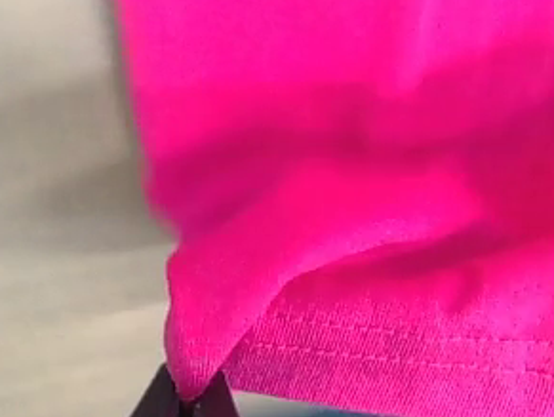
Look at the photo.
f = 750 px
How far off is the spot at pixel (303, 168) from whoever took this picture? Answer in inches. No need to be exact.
I'd estimate 7 in.
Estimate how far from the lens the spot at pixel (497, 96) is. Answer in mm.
Maybe 190 mm.
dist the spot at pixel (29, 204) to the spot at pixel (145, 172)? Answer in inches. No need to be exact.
1 in or so.
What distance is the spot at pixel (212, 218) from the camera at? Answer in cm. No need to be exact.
Depth: 18 cm.
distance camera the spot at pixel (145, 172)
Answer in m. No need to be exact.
The camera is 0.17 m from the spot at pixel (145, 172).
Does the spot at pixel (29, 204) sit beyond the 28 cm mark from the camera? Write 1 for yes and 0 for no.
0
